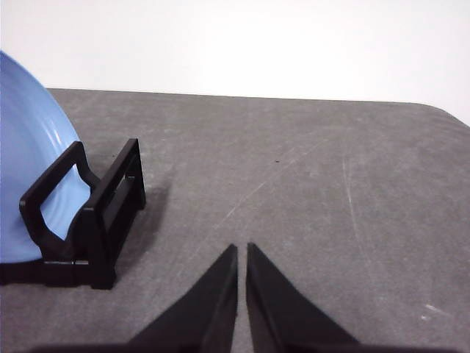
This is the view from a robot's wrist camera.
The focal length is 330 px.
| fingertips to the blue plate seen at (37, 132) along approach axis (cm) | 22.4 |
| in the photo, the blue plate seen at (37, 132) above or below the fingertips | above |
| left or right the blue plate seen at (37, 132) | left |
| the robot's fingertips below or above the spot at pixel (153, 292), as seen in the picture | above |
